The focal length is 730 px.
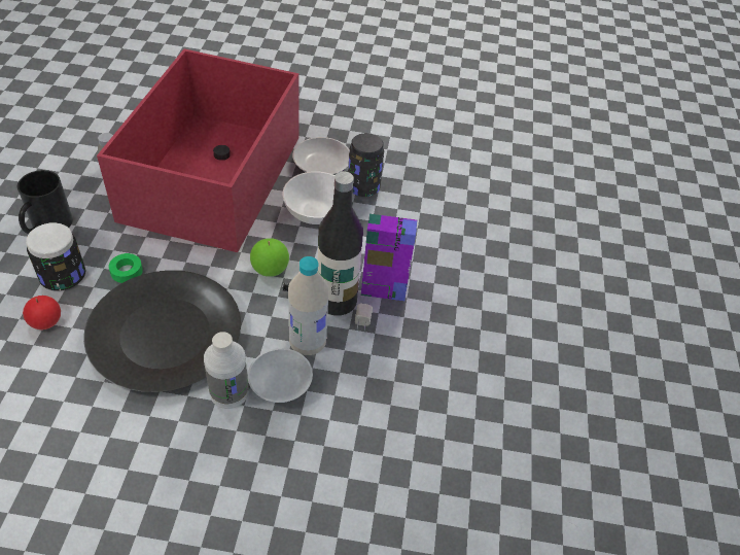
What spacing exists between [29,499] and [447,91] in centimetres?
130.8

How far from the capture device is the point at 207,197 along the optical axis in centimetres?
133.7

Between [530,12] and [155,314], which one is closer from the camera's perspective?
[155,314]

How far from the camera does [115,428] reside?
3.812 ft

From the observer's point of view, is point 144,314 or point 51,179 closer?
point 144,314

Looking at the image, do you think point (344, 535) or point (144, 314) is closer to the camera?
point (344, 535)

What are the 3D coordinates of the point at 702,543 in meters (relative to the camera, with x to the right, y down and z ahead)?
(0.507, 0.405, 1.105)

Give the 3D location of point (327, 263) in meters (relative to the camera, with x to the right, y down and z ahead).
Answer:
(-0.072, -0.025, 1.244)

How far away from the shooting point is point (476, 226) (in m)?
1.528

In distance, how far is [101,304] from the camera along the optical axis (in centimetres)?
129.9

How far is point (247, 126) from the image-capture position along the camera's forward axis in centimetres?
168.2

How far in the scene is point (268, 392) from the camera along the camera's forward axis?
122.0cm

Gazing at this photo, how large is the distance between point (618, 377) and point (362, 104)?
2.941 ft

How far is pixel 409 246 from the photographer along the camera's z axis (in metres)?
1.267

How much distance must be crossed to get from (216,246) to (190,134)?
35.8 centimetres

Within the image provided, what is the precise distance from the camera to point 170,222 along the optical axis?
1.417 meters

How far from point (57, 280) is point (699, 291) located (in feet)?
4.018
